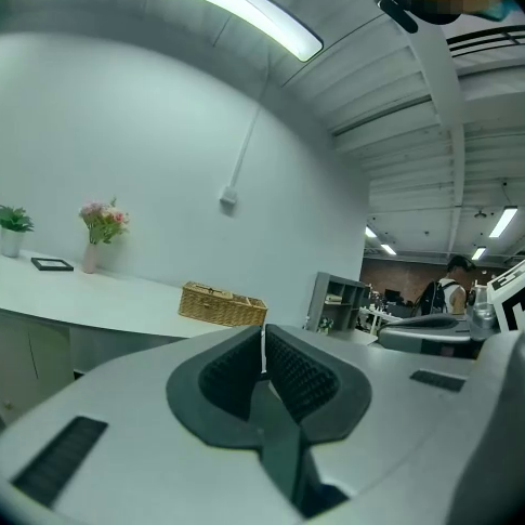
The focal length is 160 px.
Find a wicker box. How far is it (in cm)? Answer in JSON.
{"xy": [223, 307], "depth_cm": 54.7}
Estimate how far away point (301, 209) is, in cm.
141.6
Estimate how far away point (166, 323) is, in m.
0.426
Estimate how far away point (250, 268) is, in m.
1.140
